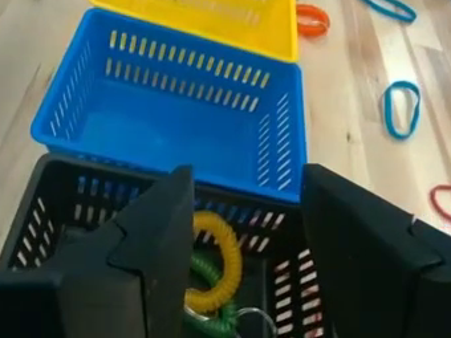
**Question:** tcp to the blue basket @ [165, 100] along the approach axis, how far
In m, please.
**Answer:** 0.213 m

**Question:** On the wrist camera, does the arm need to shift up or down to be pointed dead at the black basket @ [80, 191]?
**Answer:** Down

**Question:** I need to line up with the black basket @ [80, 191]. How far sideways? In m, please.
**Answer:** 0.082 m to the left

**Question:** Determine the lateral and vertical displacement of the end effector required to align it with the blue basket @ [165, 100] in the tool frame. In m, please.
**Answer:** 0.048 m to the left, then 0.050 m down

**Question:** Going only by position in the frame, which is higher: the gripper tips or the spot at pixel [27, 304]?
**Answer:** The gripper tips

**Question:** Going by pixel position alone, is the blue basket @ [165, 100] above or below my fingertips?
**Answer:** Above

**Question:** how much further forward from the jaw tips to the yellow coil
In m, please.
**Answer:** 0.080 m

